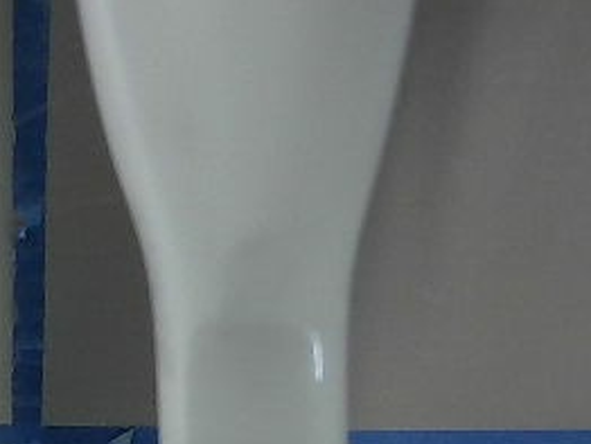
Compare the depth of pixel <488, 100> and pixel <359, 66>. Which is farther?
Pixel <488, 100>
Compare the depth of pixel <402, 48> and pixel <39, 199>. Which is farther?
Pixel <39, 199>
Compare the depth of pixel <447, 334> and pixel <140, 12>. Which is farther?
Pixel <447, 334>
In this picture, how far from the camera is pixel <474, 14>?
Approximately 316 mm
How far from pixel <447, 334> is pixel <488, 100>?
Approximately 80 mm
